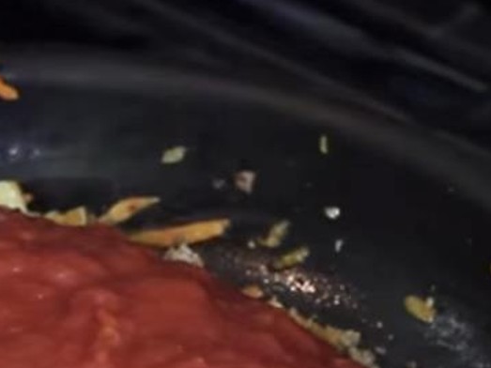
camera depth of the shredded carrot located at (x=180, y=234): 956 mm
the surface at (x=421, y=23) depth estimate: 1041 mm
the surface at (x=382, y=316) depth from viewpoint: 935 mm
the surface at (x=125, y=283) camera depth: 894 mm
